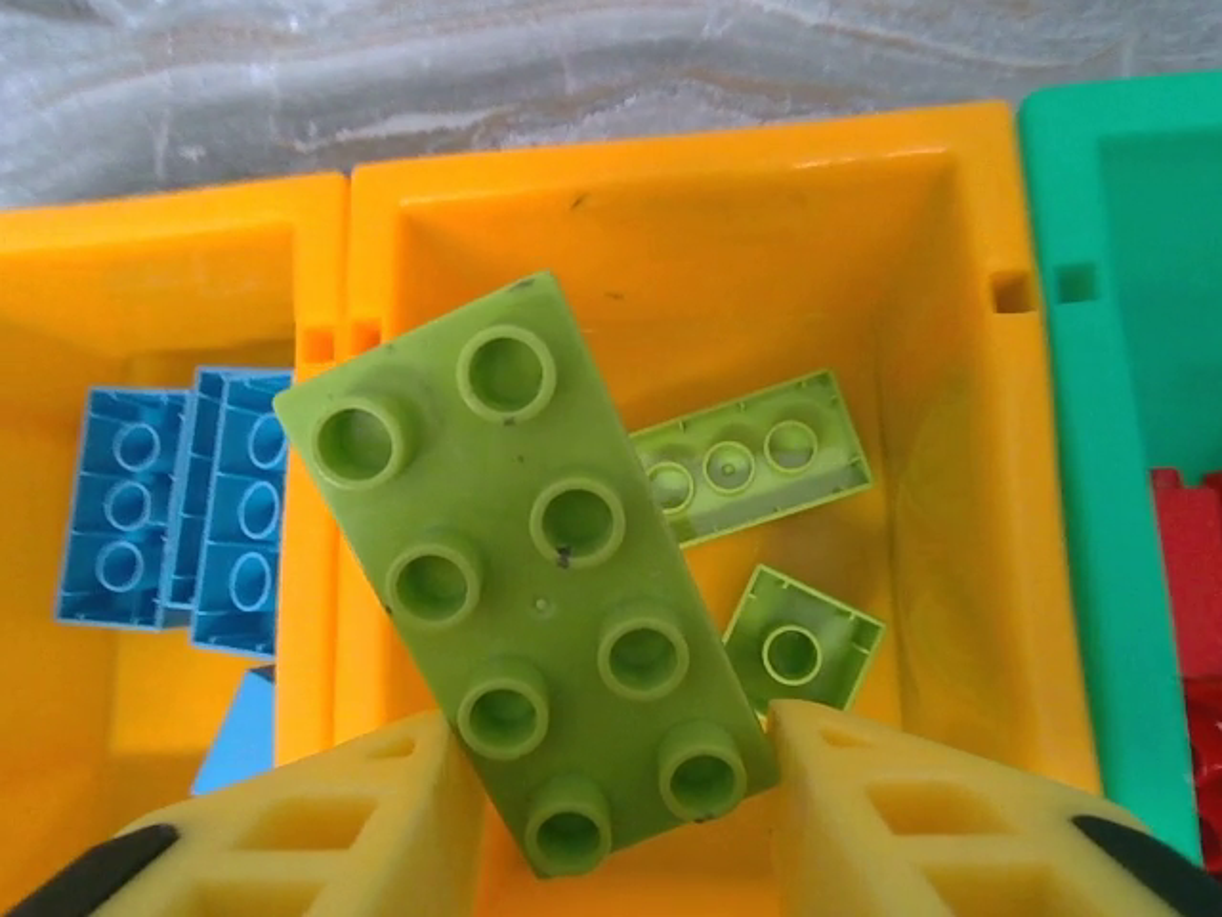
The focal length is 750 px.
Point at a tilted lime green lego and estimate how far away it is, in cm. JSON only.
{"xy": [526, 574], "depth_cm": 8.1}
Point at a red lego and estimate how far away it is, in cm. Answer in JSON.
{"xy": [1188, 554], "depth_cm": 14.9}
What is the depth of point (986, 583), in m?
0.125
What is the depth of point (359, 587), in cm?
12.9
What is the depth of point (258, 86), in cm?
24.0
